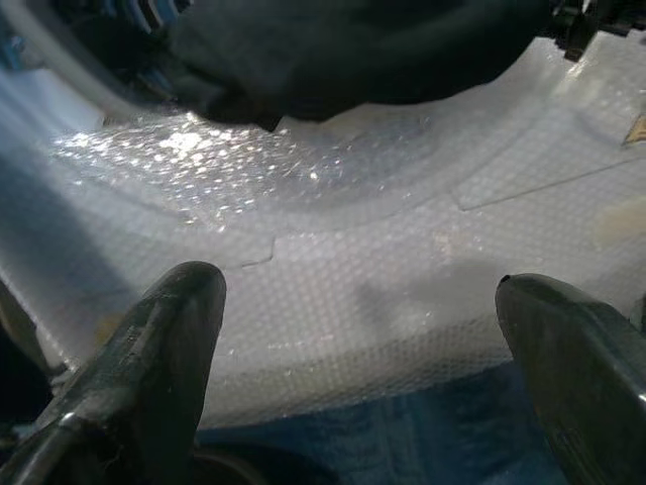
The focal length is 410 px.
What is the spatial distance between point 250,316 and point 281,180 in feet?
0.36

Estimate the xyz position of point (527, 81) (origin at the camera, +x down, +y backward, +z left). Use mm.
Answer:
(-109, -273, -134)

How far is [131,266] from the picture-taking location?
291 millimetres

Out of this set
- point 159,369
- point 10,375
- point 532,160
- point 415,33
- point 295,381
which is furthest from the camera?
point 295,381

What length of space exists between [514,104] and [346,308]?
189mm

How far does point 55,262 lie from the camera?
11.38 inches

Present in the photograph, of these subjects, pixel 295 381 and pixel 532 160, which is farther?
pixel 295 381

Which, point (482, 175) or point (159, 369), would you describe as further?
point (482, 175)

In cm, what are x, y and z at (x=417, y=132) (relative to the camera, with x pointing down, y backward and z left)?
(-7.3, -27.3, -6.0)

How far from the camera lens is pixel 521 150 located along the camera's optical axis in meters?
0.29

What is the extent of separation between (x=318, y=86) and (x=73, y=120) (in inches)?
6.81

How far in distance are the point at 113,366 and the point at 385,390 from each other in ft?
1.13

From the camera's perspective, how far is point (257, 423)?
381mm

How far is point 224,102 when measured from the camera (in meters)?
0.24

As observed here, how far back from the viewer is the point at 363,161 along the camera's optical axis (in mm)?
274

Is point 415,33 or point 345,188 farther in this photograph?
point 345,188

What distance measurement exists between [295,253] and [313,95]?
0.394 feet

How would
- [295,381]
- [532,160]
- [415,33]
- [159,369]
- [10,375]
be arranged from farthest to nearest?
[295,381] → [532,160] → [10,375] → [415,33] → [159,369]

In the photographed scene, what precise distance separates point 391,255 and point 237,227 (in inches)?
4.43

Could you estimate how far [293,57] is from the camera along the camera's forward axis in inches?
7.84

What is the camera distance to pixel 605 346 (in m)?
0.06

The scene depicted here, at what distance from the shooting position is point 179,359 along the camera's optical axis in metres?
0.07

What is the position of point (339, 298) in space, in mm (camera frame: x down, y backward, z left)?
(43, -314, -9)
